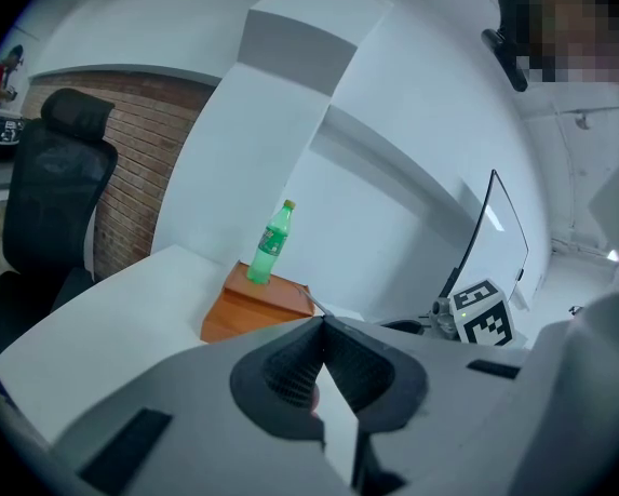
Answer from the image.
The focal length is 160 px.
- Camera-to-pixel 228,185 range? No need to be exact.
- It's roughly 20 inches from the lens.
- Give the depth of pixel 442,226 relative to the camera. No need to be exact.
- Looks like 33 inches.
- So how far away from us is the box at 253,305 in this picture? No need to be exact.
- I'd say 16 inches.
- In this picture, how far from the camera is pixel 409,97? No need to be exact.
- Estimated at 19 inches.
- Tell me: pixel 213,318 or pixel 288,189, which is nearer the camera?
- The nearer one is pixel 213,318.
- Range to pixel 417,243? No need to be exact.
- It's 34 inches away.
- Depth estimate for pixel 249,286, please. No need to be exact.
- That's 16 inches.
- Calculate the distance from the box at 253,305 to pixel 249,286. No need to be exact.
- My estimate is 2 inches.
